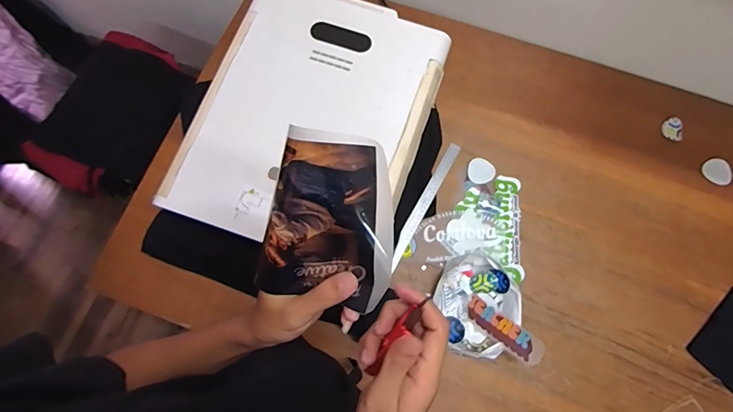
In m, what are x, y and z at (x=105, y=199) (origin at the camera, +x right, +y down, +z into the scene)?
(-1.045, -0.027, 1.554)

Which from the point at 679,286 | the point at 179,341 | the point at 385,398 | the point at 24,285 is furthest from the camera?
the point at 24,285

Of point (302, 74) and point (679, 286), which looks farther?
point (679, 286)

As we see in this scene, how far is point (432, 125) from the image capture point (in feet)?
2.75

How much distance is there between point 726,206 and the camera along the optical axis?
855mm

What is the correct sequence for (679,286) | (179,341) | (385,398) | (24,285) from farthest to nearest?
(24,285)
(679,286)
(179,341)
(385,398)

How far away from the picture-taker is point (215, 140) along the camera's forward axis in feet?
2.32

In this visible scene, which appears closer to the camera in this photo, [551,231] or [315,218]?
[315,218]

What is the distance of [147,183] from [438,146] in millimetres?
639

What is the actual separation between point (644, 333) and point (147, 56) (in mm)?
1557

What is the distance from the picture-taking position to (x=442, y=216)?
846 millimetres

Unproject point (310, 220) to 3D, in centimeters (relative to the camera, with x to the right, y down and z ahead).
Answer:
(-4.1, 1.1, 28.3)

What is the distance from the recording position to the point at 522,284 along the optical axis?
0.82 meters

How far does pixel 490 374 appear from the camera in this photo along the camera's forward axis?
76.8 centimetres

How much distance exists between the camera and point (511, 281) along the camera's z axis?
762mm

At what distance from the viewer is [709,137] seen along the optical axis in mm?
896

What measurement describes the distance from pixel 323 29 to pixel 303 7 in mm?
61

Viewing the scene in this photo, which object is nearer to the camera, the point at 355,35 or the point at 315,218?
the point at 315,218

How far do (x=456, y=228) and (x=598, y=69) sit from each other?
552 mm

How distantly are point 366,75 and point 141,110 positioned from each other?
101.1 cm

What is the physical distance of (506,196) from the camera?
2.798 feet

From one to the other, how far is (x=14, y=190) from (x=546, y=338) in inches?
80.56

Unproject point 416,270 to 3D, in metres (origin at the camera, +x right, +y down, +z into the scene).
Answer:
(0.104, 0.135, 0.813)
